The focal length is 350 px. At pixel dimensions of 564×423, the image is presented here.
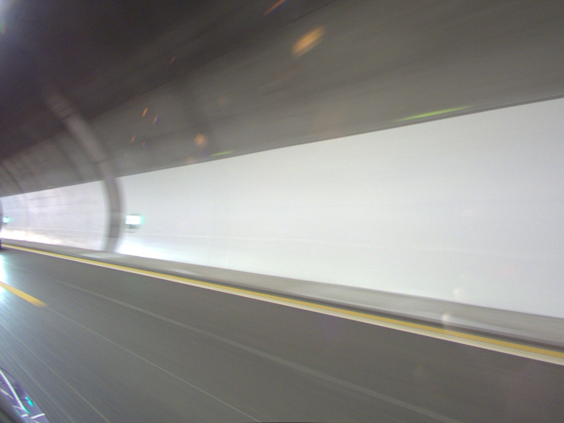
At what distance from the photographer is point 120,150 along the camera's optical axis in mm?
13016

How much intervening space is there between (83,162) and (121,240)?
420cm

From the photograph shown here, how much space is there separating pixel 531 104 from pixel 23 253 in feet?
59.2

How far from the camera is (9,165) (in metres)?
21.7

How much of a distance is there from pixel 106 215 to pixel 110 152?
11.0ft

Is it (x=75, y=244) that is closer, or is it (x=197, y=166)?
(x=197, y=166)

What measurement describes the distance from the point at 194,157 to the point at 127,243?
5530mm

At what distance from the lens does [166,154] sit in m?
11.4

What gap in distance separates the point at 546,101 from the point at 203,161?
8.12 m

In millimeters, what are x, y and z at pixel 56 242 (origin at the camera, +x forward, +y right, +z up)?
(19120, -12127, -1623)

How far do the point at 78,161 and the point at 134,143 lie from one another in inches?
213

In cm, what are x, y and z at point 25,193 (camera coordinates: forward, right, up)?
(2276, -1639, 114)

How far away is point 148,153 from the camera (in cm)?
1204

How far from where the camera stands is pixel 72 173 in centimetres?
1691

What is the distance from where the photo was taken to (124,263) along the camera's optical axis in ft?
36.3

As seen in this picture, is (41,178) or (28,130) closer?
(28,130)

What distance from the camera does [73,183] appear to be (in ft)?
57.0

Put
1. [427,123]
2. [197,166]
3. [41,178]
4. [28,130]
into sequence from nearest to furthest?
[427,123]
[197,166]
[28,130]
[41,178]

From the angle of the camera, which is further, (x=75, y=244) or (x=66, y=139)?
(x=75, y=244)

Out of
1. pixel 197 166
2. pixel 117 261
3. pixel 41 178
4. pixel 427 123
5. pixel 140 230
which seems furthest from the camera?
pixel 41 178

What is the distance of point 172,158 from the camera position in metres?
11.3

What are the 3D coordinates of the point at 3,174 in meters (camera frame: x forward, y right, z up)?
(23.46, -18.31, 2.38)

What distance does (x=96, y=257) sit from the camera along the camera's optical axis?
13.1 m
